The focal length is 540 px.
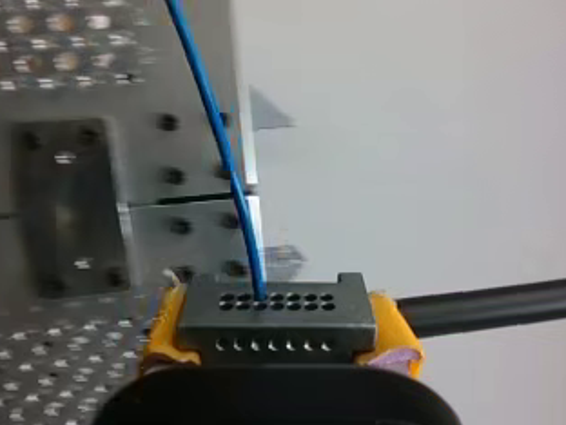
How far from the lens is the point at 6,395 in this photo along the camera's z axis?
0.318 metres

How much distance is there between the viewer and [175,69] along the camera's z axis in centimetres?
30.5

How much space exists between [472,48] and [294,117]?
0.124 metres

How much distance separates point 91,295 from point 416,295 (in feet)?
0.730

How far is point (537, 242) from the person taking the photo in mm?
401

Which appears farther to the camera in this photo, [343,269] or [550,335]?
[550,335]

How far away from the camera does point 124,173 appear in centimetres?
30.8

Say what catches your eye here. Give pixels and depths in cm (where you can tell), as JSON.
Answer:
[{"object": "dark grey connector", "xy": [276, 311]}, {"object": "blue cable", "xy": [222, 151]}, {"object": "dark rod", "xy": [517, 300], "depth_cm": 40.5}]

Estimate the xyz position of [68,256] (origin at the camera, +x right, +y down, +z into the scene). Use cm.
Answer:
(-12.2, 2.5, 30.8)

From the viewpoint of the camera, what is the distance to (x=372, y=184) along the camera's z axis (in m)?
0.368

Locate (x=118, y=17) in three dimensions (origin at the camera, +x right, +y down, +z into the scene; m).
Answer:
(-0.088, -0.104, 0.295)

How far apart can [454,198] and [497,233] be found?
44 millimetres

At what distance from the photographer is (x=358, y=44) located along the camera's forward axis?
34.7cm

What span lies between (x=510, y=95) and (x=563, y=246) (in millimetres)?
120

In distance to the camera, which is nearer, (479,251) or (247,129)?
(247,129)

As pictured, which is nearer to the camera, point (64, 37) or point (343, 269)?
point (64, 37)

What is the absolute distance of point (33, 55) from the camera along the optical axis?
29.0cm

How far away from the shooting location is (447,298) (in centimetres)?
40.1
